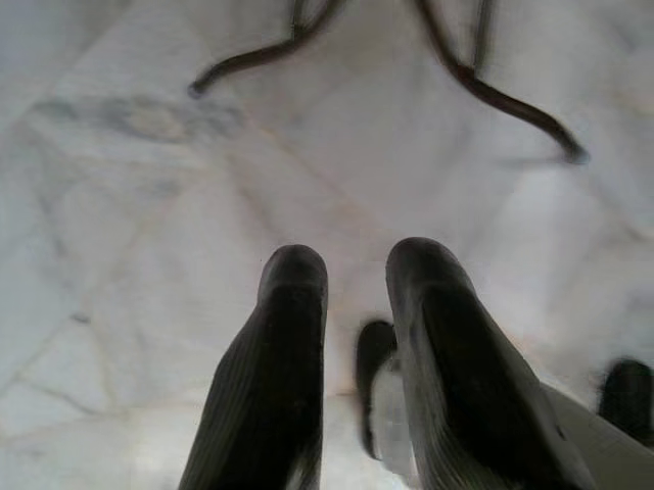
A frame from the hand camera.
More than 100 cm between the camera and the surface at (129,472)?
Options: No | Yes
No
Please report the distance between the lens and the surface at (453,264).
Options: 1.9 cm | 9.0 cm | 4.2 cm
9.0 cm
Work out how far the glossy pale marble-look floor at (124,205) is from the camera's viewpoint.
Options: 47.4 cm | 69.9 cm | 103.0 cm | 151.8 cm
69.9 cm
